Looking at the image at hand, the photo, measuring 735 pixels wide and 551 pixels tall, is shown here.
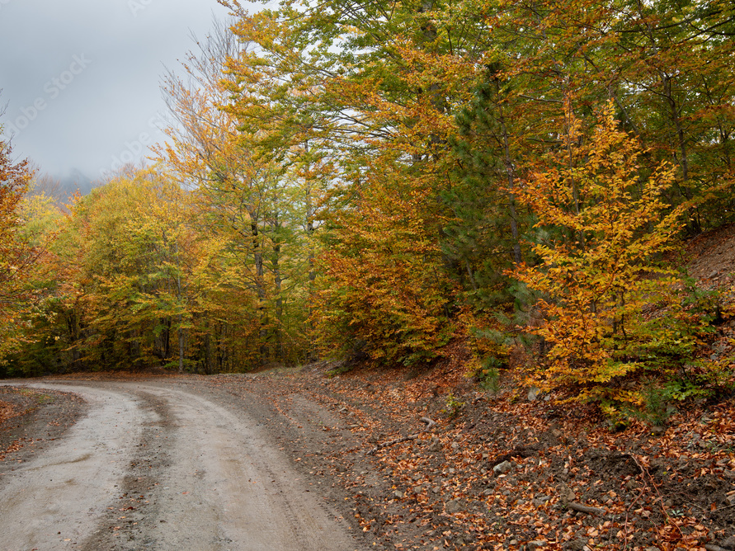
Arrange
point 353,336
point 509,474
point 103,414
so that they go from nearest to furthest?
point 509,474 < point 103,414 < point 353,336

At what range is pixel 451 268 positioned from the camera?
11.0m

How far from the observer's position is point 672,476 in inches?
158

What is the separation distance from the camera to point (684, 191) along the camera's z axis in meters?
9.65

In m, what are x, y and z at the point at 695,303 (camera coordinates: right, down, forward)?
(4.68, 0.40, 5.77)

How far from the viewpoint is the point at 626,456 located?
4573 mm

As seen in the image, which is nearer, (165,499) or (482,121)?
(165,499)

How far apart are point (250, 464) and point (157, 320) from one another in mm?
19133

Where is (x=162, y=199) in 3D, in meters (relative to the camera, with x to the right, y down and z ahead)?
(-12.33, -4.58, 24.05)

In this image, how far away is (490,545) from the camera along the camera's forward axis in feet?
13.7

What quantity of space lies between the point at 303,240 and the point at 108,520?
661 inches

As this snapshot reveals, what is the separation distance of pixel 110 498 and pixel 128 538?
1354mm

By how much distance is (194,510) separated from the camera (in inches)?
207

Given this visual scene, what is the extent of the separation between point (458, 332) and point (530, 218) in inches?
151

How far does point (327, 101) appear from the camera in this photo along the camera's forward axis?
12.6m

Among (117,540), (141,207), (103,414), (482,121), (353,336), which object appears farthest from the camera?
(141,207)

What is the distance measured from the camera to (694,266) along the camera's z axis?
8191mm

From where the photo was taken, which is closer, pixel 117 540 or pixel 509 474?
pixel 117 540

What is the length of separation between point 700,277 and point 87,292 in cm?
2549

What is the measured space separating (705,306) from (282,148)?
1163 cm

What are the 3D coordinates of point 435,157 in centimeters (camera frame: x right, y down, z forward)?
(208, -358, 1228)

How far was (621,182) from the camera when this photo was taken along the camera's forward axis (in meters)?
5.35

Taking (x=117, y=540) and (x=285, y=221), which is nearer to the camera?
(x=117, y=540)
